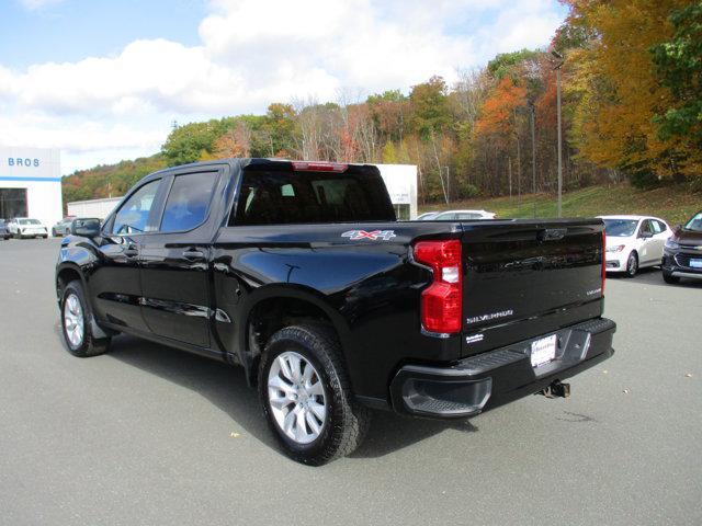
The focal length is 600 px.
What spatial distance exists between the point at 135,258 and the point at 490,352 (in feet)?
10.7

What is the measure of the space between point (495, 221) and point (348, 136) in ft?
219

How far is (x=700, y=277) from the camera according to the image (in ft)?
37.8

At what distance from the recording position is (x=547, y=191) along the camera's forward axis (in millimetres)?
55562

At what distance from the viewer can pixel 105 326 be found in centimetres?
596

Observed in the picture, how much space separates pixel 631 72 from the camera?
22109 millimetres

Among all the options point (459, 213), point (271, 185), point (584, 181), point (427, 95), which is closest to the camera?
point (271, 185)

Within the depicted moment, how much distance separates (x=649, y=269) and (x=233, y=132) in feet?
215

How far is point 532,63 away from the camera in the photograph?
202 feet

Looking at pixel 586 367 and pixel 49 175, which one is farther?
pixel 49 175

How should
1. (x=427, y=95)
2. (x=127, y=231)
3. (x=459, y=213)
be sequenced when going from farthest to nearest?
(x=427, y=95), (x=459, y=213), (x=127, y=231)

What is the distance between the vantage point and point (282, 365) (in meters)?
3.84

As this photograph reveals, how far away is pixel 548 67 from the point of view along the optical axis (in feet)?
187

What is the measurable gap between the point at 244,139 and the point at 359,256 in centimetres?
7058

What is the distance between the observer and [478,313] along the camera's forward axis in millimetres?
3219

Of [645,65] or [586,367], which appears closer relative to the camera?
[586,367]

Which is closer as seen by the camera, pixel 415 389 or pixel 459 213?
pixel 415 389

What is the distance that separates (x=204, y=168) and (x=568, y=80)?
48804 mm

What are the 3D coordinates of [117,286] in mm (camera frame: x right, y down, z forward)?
(-2129, 215, 5516)

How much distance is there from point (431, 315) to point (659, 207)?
97.9ft

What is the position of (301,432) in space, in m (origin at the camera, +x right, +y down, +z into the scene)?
(-0.31, 1.06, 3.77)

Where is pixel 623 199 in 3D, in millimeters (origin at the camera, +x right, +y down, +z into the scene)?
(15279, -3535, 33844)

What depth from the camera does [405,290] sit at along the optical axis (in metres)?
3.13
